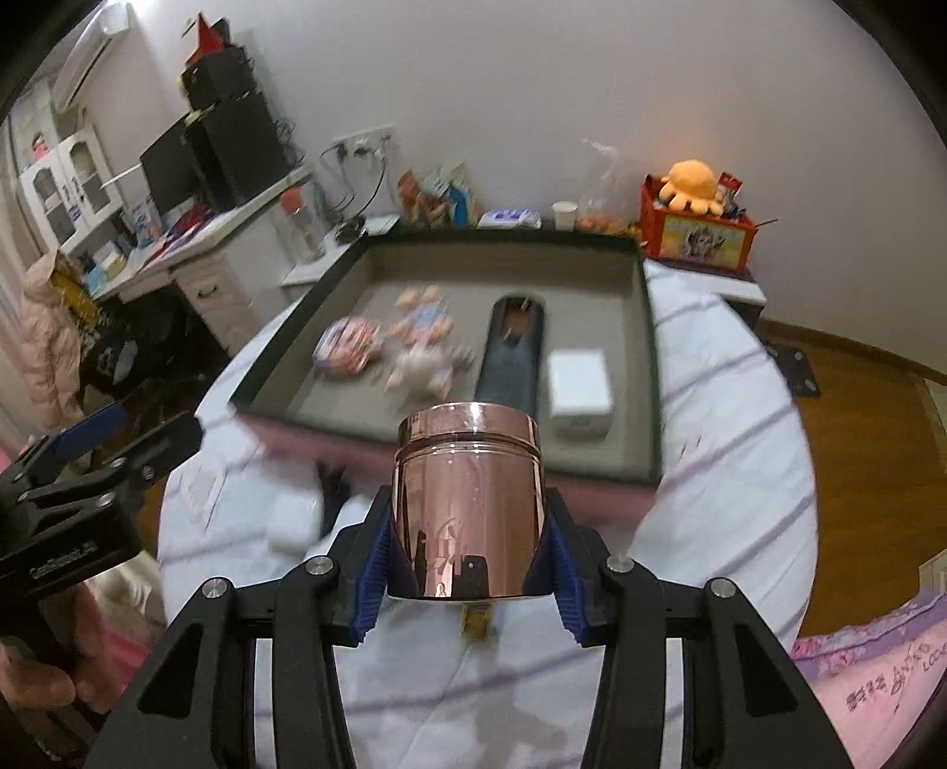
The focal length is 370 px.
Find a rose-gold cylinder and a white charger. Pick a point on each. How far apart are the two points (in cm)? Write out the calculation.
Rose-gold cylinder: at (468, 468), depth: about 9.1 cm
White charger: at (580, 391), depth: about 22.2 cm
Offset across the image: about 7.5 cm
Depth offset = 22.2 - 9.1 = 13.1 cm
Total distance = sqrt(offset across the image^2 + depth offset^2) = sqrt(7.5^2 + 13.1^2) = 15.1 cm
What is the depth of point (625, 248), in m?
0.28
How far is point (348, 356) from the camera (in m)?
0.28
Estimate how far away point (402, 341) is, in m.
0.26
